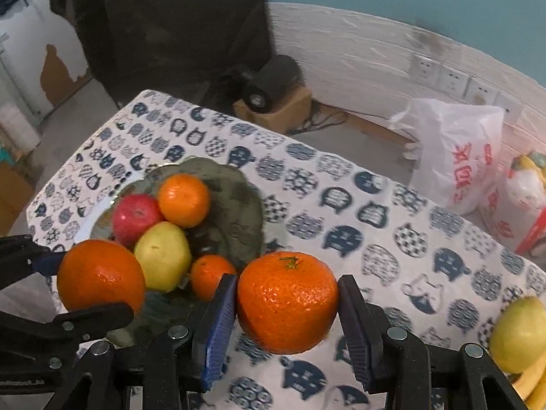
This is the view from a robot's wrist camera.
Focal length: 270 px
Q: With pixel x growing to the right, is the x of the red apple minus the x of the small orange at (288,291) positive or negative?
A: negative
Q: If someone denied that the small orange at (288,291) is farther from the camera than the red apple, would they be wrong or right?
A: right
Q: Which half of the frame is the worse place to drop a tool that must not touch the red apple, right or left?
A: left
Q: If the gripper traveled in a straight line from the camera to each object, which trip would be longer, the small orange at (288,291) or the red apple?
A: the red apple
